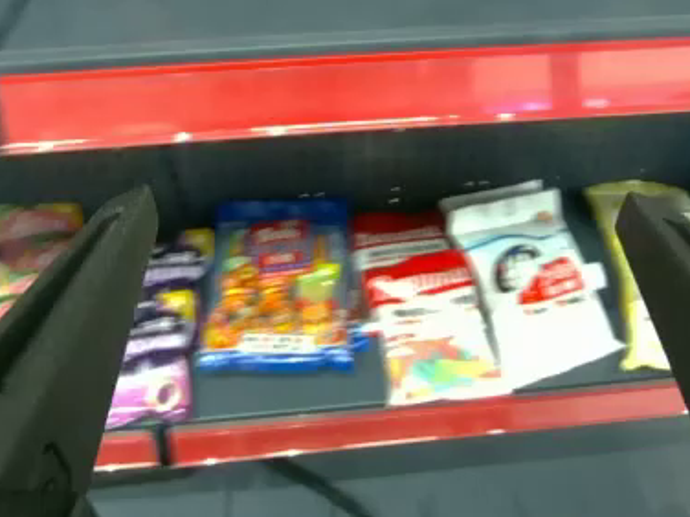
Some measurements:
In reality, the snack bags are 0.155 meters wide.
The picture puts the snack bags at a depth of 0.688 meters.
